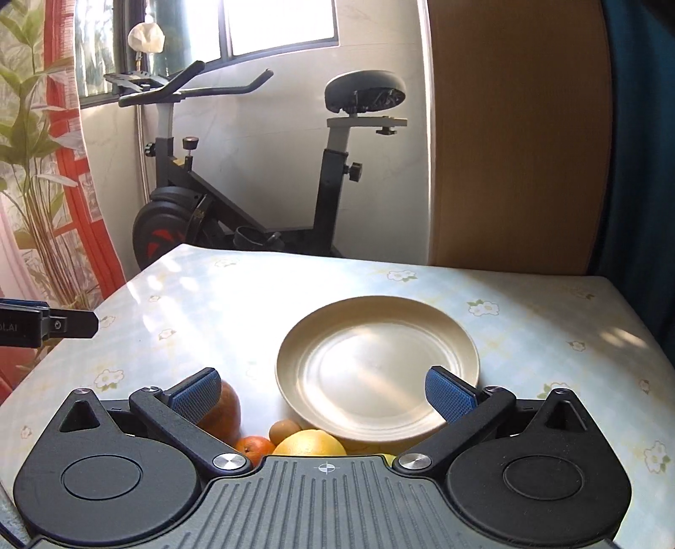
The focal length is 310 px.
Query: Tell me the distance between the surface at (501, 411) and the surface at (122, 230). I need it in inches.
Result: Roughly 57.0 inches in a straight line.
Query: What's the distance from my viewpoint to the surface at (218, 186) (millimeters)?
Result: 1216 millimeters, roughly.
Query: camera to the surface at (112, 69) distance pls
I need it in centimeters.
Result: Close to 96.6 centimeters.
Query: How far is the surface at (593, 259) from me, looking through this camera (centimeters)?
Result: It's about 42.5 centimeters away.
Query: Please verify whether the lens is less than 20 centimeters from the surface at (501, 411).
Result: Yes.
